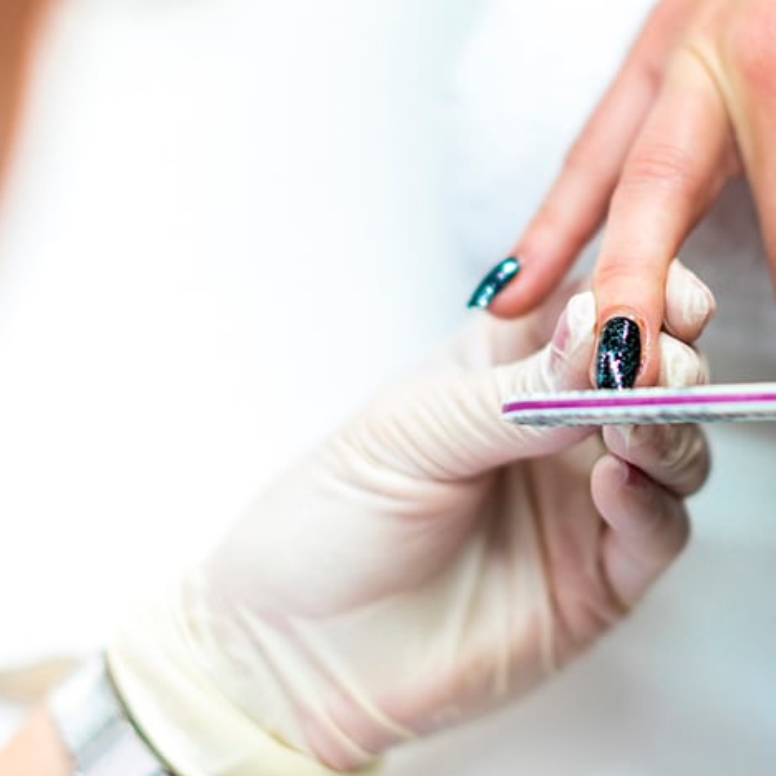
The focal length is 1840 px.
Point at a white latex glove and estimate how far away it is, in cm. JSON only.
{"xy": [412, 572], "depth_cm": 38.7}
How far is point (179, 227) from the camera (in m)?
0.506
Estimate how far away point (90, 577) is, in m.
0.444
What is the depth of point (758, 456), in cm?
43.7
